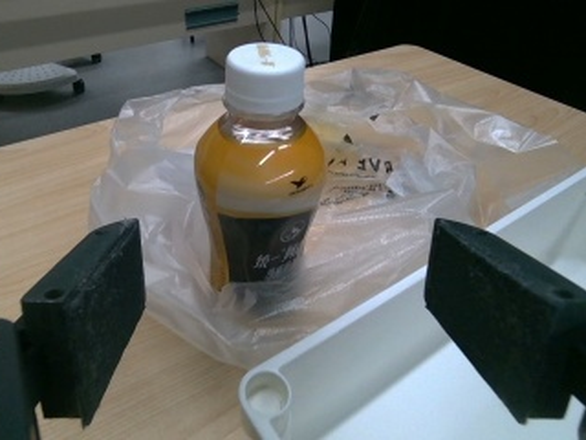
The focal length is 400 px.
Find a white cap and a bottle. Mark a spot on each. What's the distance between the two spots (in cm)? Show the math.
White cap: at (264, 65), depth ≈ 14.2 cm
Bottle: at (259, 151), depth ≈ 15.4 cm
Difference in the image plane ≈ 2.9 cm
Depth difference = 15.4 - 14.2 = 1.2 cm
Total distance = √(difference in the image plane² + depth difference²) = √(2.9² + 1.2²) = 3.1 cm
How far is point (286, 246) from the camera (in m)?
0.18
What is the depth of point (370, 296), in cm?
18.0
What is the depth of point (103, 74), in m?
1.92
